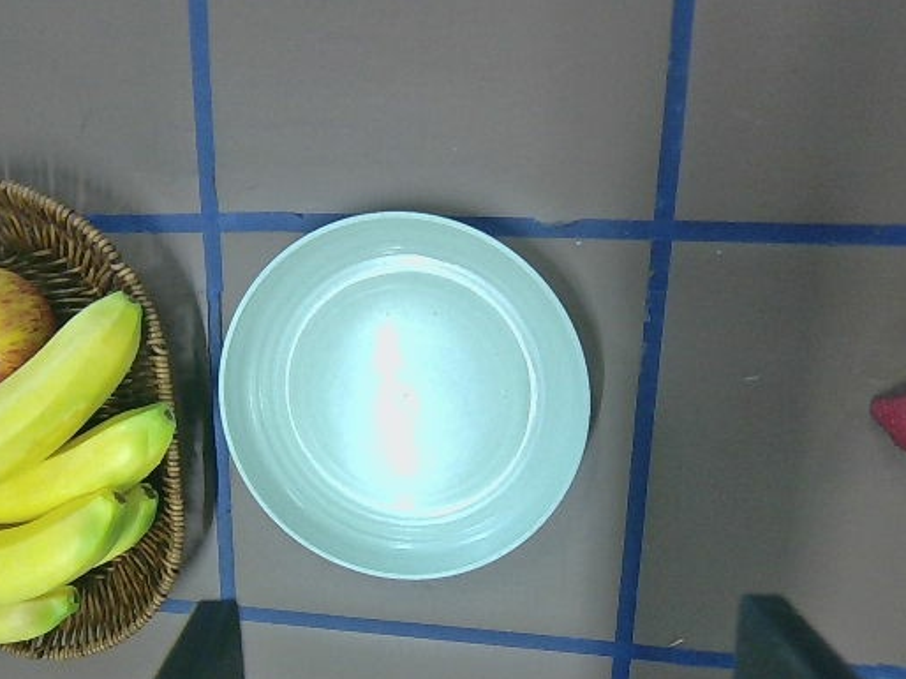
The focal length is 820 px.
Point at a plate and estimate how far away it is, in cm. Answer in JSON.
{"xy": [404, 390], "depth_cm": 44.9}
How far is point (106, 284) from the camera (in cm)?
44.6
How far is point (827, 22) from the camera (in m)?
0.378
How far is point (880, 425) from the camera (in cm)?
42.0
